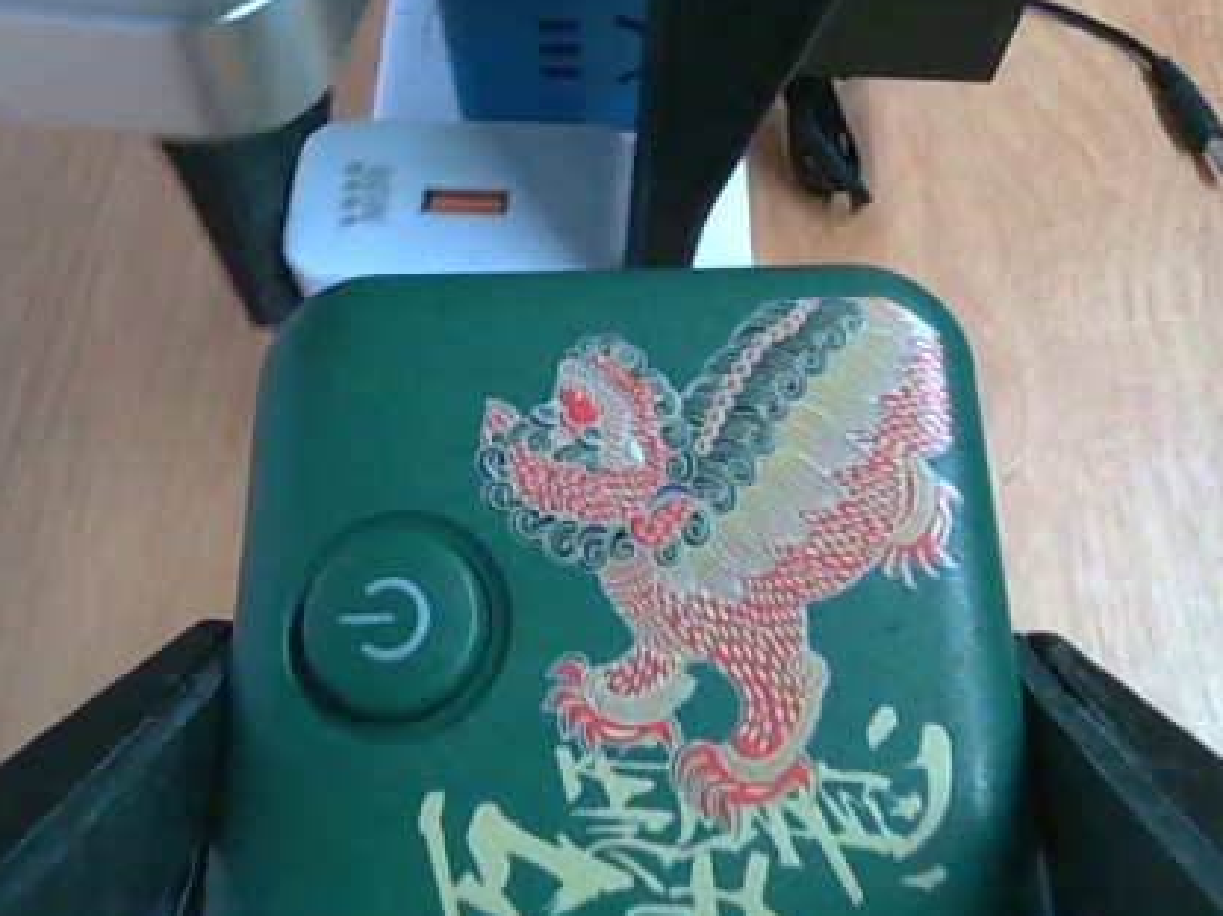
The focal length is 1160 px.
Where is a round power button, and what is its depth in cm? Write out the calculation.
Location: (393, 619)
Opposite edges: (394, 516), (394, 720)
Span in the image = 720 - 516 = 204 px
Physical span ≈ 1.4 cm
Depth = focal length * physical span / span in the image = 1160 * 1.4 / 204 = 8.0 cm
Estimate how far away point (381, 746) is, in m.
0.078
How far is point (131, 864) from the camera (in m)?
0.074
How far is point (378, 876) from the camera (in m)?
0.075
